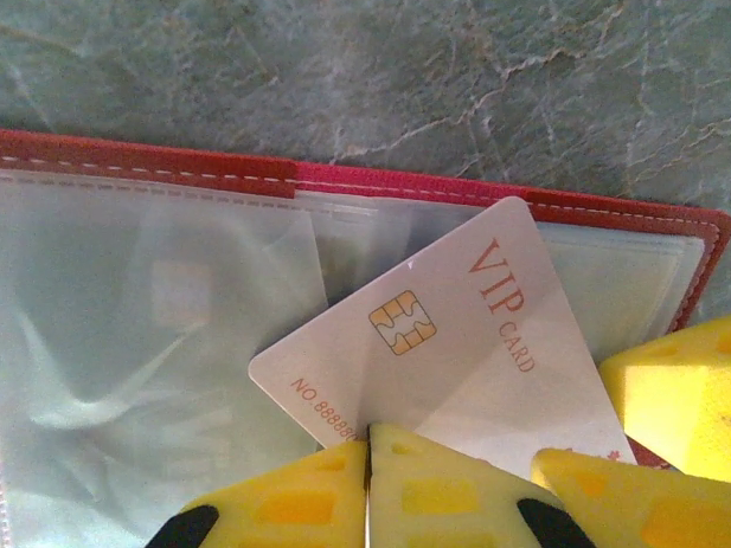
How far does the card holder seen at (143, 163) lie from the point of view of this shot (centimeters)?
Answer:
approximately 6.7 centimeters
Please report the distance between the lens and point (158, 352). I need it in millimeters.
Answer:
approximately 78 millimeters
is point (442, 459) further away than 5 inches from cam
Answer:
no
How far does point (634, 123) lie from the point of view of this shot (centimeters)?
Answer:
approximately 9.1 centimeters
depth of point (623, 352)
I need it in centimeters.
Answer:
approximately 10.6 centimeters
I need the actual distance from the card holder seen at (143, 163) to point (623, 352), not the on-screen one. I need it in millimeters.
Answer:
approximately 105 millimeters
